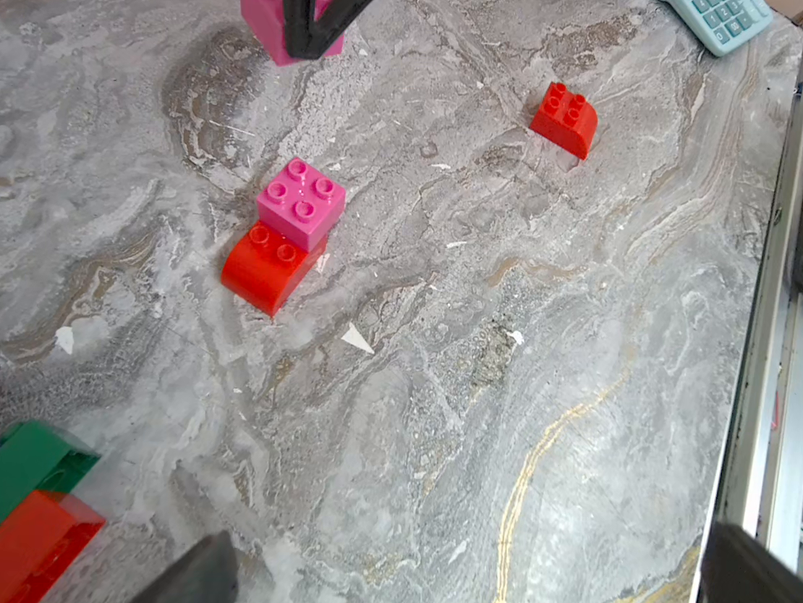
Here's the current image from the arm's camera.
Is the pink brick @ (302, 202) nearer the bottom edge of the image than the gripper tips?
no

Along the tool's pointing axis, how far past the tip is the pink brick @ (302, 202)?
16.5 cm

